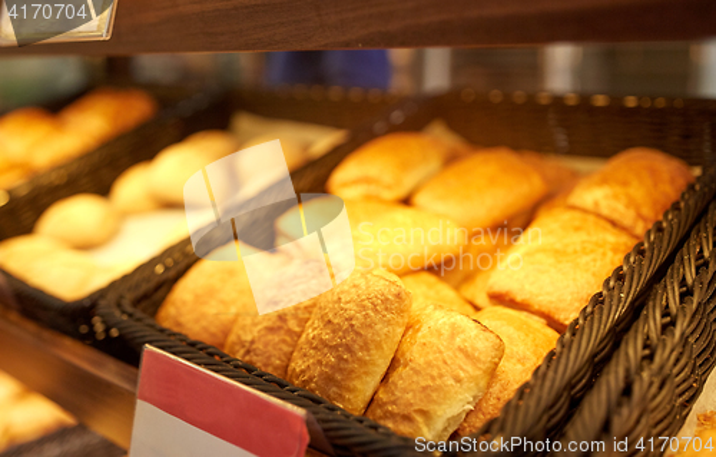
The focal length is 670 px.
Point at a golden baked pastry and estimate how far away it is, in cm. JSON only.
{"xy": [384, 234], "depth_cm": 49.4}
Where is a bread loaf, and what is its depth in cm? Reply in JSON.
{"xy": [559, 264], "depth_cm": 49.8}
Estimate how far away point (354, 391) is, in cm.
43.7
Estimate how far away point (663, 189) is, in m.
0.57
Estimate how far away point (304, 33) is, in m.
0.39
